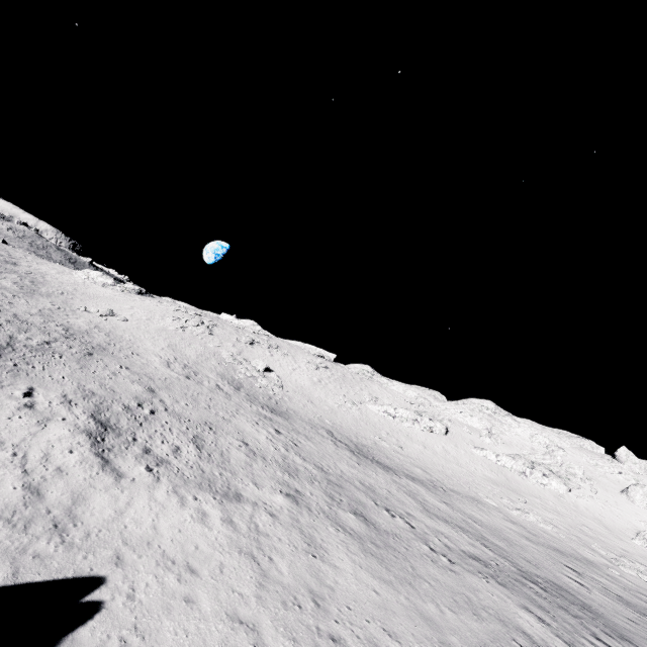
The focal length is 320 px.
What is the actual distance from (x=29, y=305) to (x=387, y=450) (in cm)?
4172

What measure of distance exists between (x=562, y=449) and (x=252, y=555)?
59.5 metres

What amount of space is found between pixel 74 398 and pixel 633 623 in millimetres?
32900

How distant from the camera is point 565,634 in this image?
1303cm

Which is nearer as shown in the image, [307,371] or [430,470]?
[430,470]

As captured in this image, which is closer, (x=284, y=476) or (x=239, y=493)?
(x=239, y=493)

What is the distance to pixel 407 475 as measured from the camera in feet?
104

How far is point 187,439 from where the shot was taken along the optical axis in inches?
739

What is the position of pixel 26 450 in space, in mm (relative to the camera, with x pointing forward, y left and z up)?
(12500, 11465, -4902)

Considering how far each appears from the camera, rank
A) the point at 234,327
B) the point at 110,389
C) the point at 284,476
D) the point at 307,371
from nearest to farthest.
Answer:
the point at 284,476 < the point at 110,389 < the point at 307,371 < the point at 234,327

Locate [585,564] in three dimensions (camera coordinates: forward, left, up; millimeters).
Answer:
(25828, -20945, -19250)

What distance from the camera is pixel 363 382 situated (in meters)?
60.1

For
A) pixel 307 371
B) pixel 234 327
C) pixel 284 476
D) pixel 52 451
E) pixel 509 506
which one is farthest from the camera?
pixel 234 327

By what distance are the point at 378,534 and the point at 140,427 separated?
13.9 metres

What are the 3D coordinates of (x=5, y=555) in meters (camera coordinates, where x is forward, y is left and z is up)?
(8.33, 8.18, -5.97)

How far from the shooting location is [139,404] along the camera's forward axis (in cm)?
2042

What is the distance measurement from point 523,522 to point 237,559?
3158 cm

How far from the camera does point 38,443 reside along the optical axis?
13.2 meters

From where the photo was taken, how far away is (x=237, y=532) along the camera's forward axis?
41.1ft

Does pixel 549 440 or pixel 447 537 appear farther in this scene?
pixel 549 440

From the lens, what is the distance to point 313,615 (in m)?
9.77

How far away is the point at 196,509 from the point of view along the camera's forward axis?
13.1 metres

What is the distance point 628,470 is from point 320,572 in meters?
59.7
